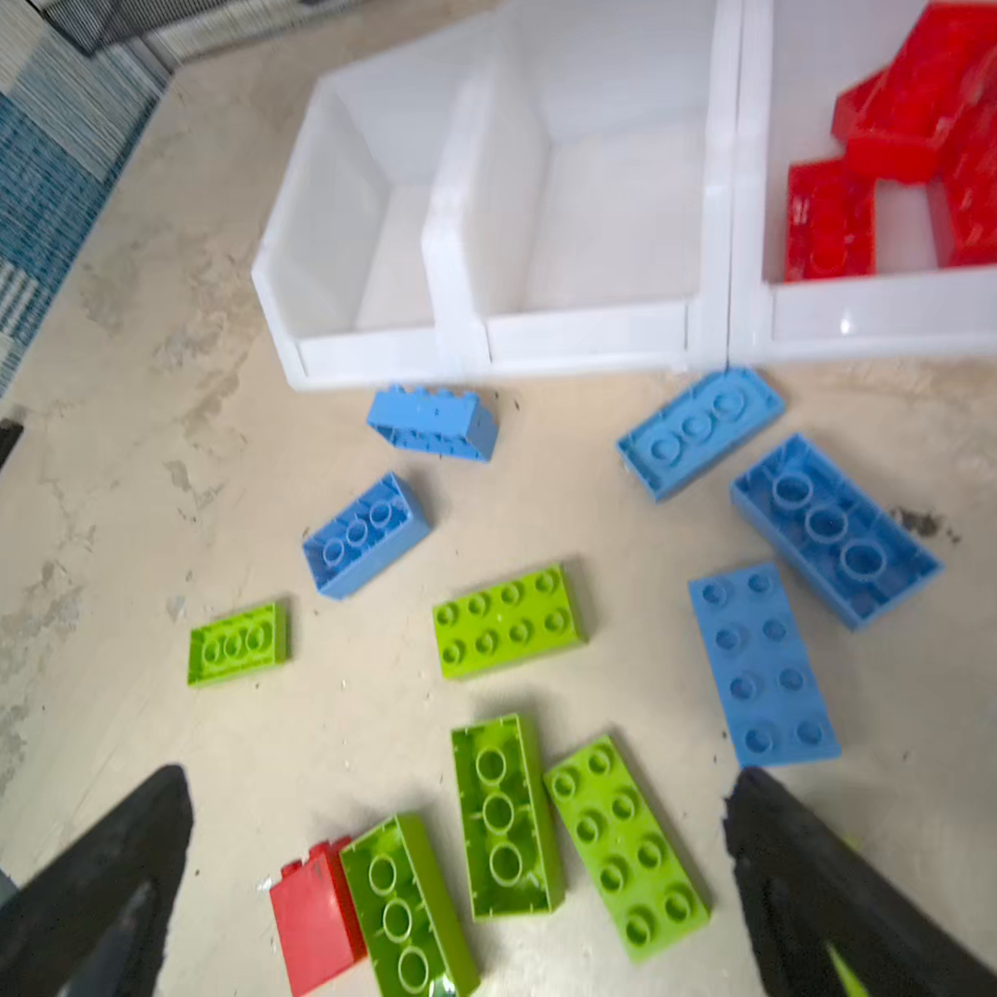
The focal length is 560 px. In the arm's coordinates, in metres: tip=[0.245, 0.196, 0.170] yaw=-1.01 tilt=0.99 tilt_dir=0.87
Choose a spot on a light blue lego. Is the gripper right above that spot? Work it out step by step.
Light blue lego: pixel (721, 413)
Going straight down, the gripper lands at: (616, 797)
Error right in the picture ≈ 0.064 m
Error up in the picture ≈ 0.141 m
Picture right, in the arm's axes = (cos(yaw), sin(yaw)) = (cos(-1.01), sin(-1.01)) = (0.532, -0.847)
Picture up, in the arm's axes = (-sin(yaw), cos(yaw)) = (0.847, 0.532)
Move = error right × picture right + error up × picture up = 0.064 × (0.532, -0.847) + 0.141 × (0.847, 0.532) = (0.153, 0.021) m
New position = tip + move = (0.245, 0.196) + (0.153, 0.021) = (0.398, 0.217) m
Length of the move = √(0.153² + 0.021²) = 0.154 m
Lined up (within 0.02 m)? 0.154 ≥ 0.02, so no
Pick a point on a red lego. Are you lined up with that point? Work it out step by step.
Red lego: pixel (316, 922)
Going straight down, the gripper lands at: (616, 797)
Error right in the picture ≈ -0.122 m
Error up in the picture ≈ -0.042 m
Picture right, in the arm's axes = (cos(yaw), sin(yaw)) = (cos(-1.01), sin(-1.01)) = (0.532, -0.847)
Picture up, in the arm's axes = (-sin(yaw), cos(yaw)) = (0.847, 0.532)
Move = error right × picture right + error up × picture up = -0.122 × (0.532, -0.847) + (-0.042) × (0.847, 0.532) = (-0.100, 0.081) m
New position = tip + move = (0.245, 0.196) + (-0.100, 0.081) = (0.145, 0.277) m
Length of the move = √((-0.100)² + 0.081²) = 0.129 m
Lined up (within 0.02 m)? 0.129 ≥ 0.02, so no
